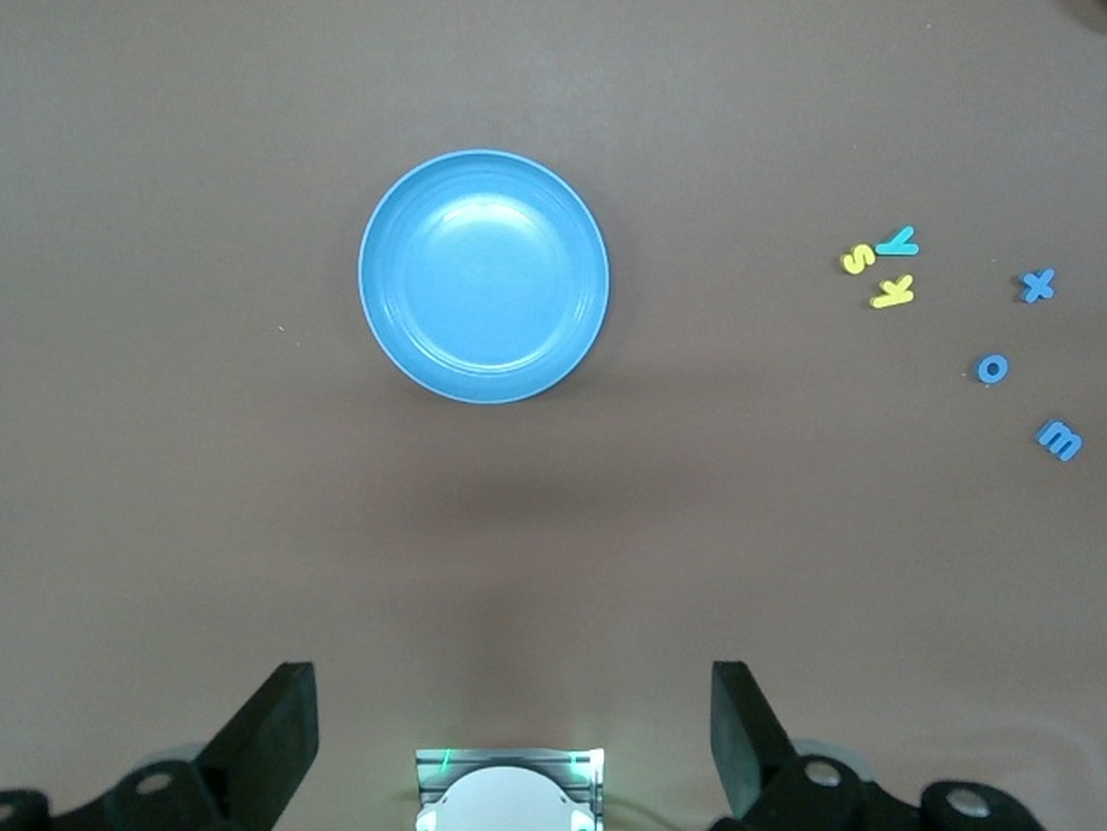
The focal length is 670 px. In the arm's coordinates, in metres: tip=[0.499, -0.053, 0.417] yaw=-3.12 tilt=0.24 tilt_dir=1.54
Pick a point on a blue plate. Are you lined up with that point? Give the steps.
Blue plate: pixel (485, 277)
Going straight down, the gripper lands at: (550, 338)
Gap right in the image ≈ -0.052 m
Gap up in the image ≈ 0.051 m
Image right, in the arm's axes = (cos(yaw), sin(yaw)) = (cos(-3.12), sin(-3.12)) = (-1.000, -0.022)
Image up, in the arm's axes = (-sin(yaw), cos(yaw)) = (0.022, -1.000)
Move = gap right × image right + gap up × image up = -0.052 × (-1.000, -0.022) + 0.051 × (0.022, -1.000) = (0.053, -0.050) m
New position = tip + move = (0.499, -0.053) + (0.053, -0.050) = (0.552, -0.103) m
Distance to move = √(0.053² + (-0.050)²) = 0.073 m
Lined up (within 0.02 m)? 0.073 ≥ 0.02, so no
